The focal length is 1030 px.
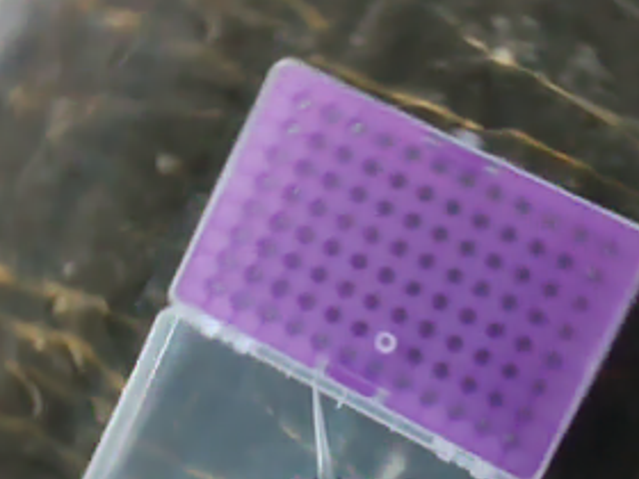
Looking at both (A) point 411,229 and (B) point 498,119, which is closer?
(A) point 411,229

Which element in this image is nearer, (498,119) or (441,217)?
(441,217)

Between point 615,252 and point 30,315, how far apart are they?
20.0 cm

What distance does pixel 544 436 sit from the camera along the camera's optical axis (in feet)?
0.980

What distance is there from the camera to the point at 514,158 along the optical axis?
0.341 meters

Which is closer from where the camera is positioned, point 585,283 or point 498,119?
point 585,283

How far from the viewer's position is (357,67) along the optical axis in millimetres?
347

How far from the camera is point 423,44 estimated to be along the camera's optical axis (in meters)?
0.344

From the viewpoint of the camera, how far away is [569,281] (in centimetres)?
29.7

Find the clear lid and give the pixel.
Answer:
(206,429)

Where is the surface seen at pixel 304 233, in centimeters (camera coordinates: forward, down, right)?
(30.6, -0.2, -0.4)

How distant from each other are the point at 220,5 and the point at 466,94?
0.090 m

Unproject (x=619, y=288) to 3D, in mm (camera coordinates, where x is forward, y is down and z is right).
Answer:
(295, 14, 86)

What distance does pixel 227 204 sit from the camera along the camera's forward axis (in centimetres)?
30.9

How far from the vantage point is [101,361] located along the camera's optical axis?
362mm

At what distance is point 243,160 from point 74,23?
0.096m

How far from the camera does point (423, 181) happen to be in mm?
301

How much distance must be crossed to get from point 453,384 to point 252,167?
0.087 meters
